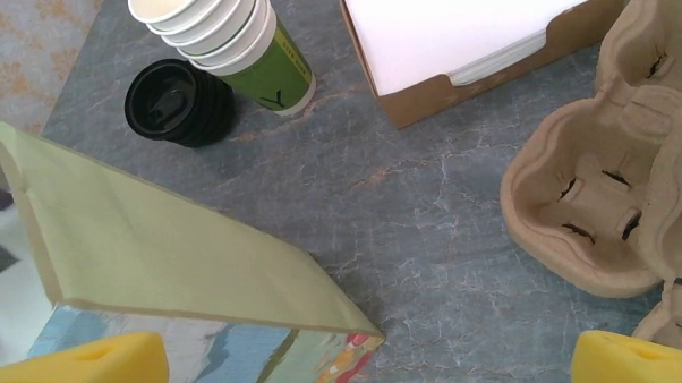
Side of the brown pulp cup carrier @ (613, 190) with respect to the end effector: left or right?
right
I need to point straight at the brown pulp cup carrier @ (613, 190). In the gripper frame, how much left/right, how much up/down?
0.163m right / 0.059m down
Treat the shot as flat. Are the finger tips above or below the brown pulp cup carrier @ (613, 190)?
below
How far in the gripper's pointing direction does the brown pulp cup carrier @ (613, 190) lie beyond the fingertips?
0.192m
